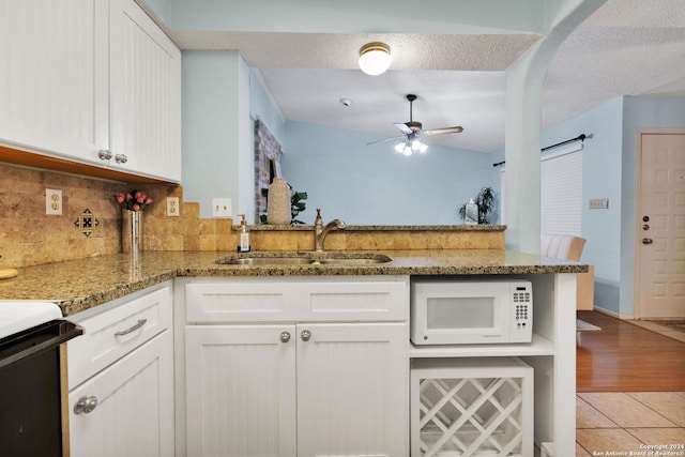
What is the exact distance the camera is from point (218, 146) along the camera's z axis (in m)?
2.01

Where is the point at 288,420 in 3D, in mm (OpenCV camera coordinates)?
(-204, 725, 1360)

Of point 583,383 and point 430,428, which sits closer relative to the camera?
point 430,428

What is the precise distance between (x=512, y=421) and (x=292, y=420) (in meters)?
0.87

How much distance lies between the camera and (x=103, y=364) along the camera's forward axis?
3.15 ft

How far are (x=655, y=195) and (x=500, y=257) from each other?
11.1 feet

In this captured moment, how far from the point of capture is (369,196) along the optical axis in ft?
20.2

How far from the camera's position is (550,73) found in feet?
10.6

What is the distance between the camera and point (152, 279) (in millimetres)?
1173

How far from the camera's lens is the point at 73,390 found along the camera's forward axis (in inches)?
33.4

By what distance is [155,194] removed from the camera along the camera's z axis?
2.02 m

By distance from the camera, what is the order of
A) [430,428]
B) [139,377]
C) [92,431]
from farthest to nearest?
[430,428] > [139,377] > [92,431]

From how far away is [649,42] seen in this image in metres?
2.66

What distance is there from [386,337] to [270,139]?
352 centimetres

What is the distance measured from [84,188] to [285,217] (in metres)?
0.98

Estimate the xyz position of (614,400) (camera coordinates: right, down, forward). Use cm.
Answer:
(156, 99, 206)

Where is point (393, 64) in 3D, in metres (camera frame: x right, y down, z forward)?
(0.30, -0.98, 2.15)

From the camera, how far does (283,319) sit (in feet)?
4.45

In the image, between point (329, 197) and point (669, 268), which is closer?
point (669, 268)

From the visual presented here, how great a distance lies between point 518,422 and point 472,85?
324cm

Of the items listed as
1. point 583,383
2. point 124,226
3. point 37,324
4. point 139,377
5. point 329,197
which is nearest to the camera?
point 37,324

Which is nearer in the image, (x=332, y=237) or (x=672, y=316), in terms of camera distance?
(x=332, y=237)

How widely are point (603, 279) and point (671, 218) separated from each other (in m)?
0.92
